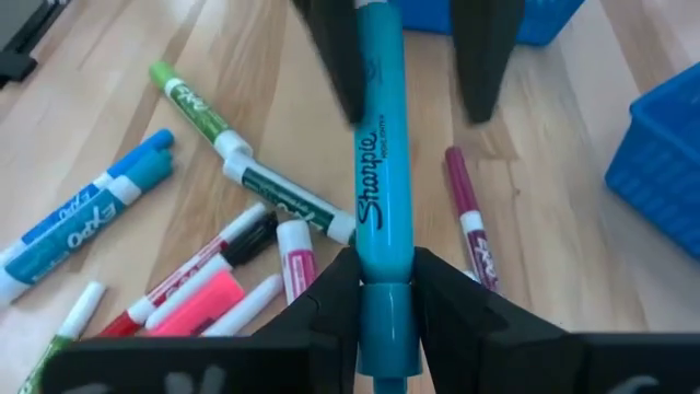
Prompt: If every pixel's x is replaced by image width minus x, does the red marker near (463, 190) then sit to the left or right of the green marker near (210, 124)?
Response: left

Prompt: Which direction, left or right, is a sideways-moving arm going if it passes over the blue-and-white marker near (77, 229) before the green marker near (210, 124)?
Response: right

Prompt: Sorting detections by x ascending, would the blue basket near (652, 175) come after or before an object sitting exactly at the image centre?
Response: after

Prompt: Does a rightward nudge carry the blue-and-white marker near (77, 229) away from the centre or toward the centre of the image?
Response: toward the centre

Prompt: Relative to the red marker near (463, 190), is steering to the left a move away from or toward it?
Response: away from

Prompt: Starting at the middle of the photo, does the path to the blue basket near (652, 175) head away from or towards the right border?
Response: towards

